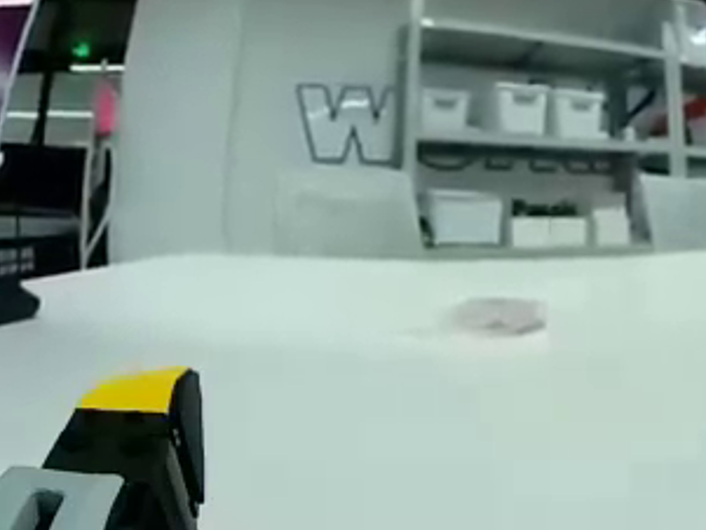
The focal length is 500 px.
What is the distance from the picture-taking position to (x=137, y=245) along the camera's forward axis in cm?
268.7

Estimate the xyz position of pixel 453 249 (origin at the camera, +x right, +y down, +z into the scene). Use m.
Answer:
(0.518, -0.077, 2.534)

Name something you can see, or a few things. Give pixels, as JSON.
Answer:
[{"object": "small clear resealable bag", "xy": [496, 317]}]

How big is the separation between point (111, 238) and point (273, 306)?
97.74 inches

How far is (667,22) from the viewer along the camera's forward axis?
2.44 metres

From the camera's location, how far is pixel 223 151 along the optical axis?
269.9cm

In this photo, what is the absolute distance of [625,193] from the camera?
9.914ft

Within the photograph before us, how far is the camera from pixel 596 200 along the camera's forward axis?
10.081 feet

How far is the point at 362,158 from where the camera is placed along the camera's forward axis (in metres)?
2.95

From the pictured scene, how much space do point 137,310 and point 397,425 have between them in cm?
34.3

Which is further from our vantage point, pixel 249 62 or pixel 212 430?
pixel 249 62

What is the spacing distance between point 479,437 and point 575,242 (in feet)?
8.99

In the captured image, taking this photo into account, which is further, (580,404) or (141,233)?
(141,233)

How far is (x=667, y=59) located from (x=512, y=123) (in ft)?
3.66

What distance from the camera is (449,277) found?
0.89 m

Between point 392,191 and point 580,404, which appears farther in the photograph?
point 392,191

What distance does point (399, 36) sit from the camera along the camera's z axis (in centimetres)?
292.7

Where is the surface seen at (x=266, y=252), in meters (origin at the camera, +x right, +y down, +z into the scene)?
(-0.513, -0.062, 2.912)
